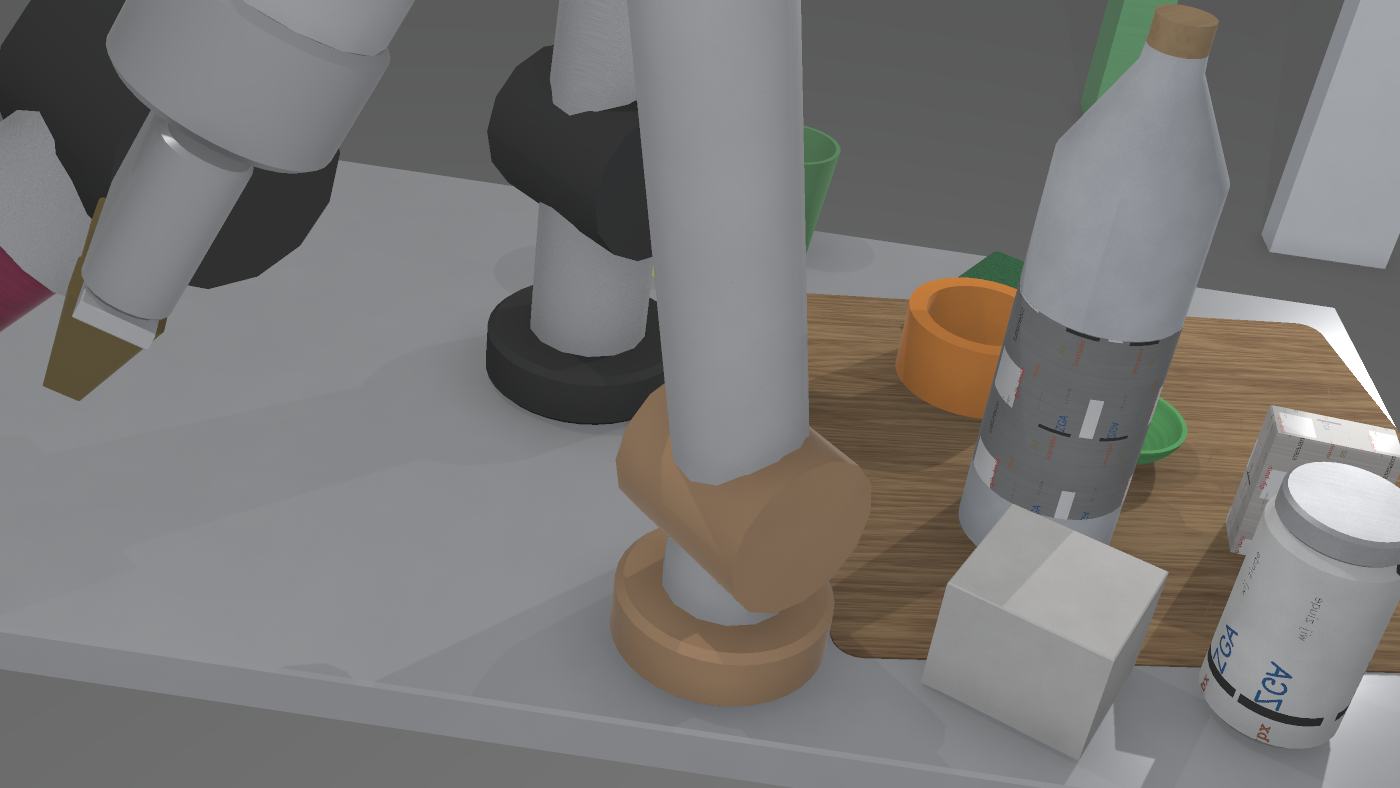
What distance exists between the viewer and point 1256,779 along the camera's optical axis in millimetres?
773

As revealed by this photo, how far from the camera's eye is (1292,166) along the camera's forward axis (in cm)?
340.4

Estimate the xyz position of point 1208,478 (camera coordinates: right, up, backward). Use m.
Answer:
(0.318, -0.053, -0.988)

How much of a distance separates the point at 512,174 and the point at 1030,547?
1.201 ft

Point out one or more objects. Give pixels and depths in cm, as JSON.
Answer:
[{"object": "jar", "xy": [1307, 606], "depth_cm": 74.0}, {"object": "box", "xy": [1042, 629], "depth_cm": 74.5}]

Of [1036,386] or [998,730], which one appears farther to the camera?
[1036,386]

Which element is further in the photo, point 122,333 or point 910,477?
point 910,477

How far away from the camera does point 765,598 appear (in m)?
0.738

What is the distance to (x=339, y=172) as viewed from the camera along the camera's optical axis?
46.99 inches

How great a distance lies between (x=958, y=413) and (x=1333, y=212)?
8.884ft

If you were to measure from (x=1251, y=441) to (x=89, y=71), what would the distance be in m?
0.752

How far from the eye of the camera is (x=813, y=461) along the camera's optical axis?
2.339 ft

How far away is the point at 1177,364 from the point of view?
1.103 meters

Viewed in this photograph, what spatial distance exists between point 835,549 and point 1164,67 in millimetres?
278

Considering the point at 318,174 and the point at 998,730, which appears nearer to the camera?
the point at 318,174

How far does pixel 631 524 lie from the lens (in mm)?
880

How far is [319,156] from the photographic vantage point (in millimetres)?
462

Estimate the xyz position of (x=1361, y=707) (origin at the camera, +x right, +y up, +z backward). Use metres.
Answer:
(0.346, -0.164, -0.827)
